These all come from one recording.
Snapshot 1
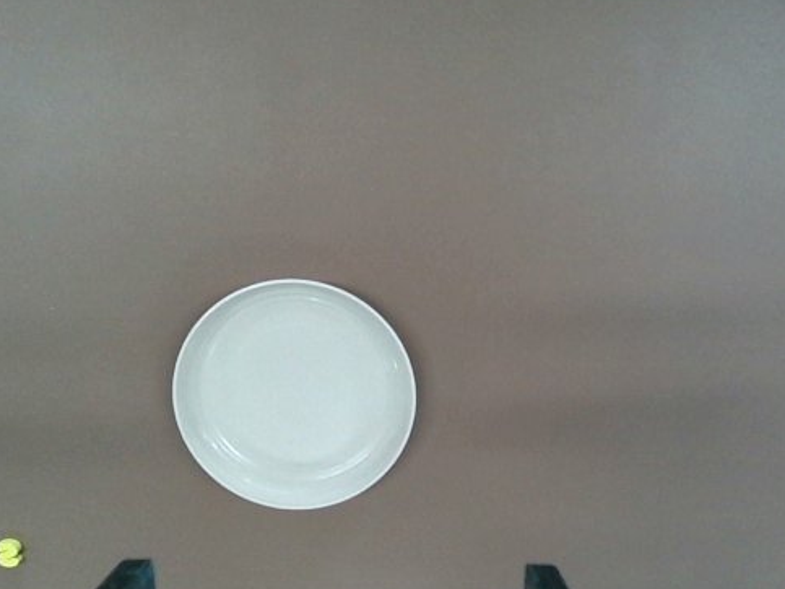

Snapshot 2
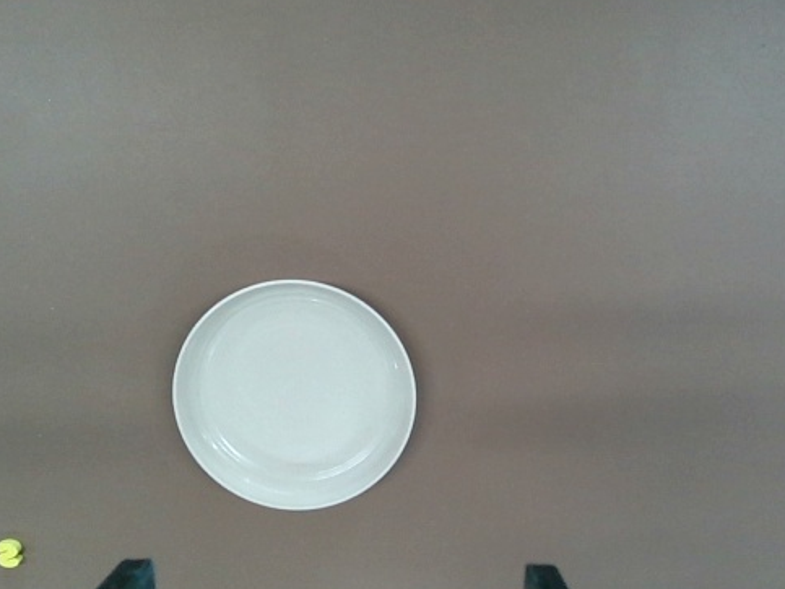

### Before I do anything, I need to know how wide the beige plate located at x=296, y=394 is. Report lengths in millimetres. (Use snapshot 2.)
Around 200 millimeters

